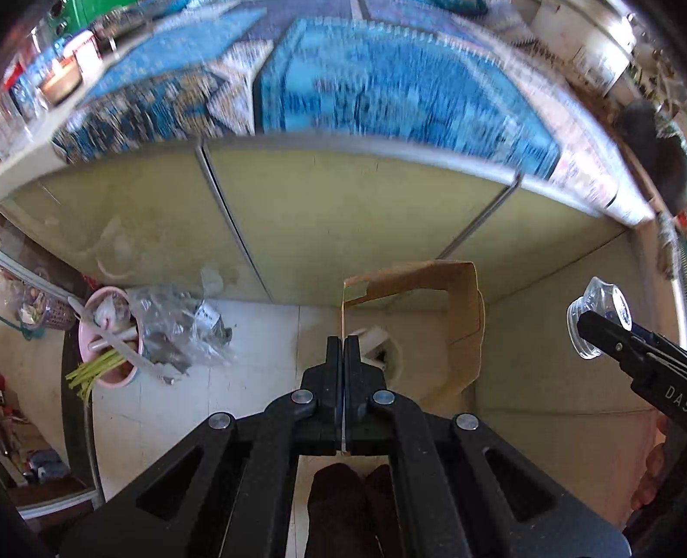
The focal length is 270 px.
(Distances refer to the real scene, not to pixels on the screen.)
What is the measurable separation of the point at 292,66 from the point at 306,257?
0.352 meters

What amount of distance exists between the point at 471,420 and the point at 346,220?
0.317 metres

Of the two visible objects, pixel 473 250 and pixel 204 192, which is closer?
pixel 204 192

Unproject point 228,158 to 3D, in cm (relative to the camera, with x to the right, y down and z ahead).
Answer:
(-11.6, -12.1, 23.2)

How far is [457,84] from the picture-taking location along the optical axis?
16.8 cm

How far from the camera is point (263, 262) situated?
1.655 feet

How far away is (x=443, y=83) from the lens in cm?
16.4

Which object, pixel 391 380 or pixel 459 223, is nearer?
pixel 459 223

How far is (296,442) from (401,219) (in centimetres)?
32.3

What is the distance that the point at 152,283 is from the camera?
2.073 feet

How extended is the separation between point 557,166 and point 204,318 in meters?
0.851

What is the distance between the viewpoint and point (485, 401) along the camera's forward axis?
28.13 inches

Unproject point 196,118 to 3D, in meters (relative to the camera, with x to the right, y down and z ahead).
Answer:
(-0.112, -0.122, 0.154)

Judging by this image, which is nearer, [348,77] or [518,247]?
[348,77]

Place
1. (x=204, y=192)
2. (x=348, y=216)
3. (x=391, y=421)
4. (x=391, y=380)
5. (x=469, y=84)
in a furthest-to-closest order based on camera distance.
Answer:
(x=391, y=380), (x=348, y=216), (x=204, y=192), (x=469, y=84), (x=391, y=421)

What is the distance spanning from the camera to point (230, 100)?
14.7 cm

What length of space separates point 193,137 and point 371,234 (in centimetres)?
28.1

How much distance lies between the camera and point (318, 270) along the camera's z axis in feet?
1.793

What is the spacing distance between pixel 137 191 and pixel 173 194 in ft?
0.180

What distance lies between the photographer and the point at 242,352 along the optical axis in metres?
0.783

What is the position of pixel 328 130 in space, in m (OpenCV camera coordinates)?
(-0.011, -0.112, 0.179)

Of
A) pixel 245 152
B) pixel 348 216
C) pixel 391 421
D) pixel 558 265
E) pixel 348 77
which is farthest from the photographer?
pixel 558 265

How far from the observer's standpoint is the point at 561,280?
1.548 feet
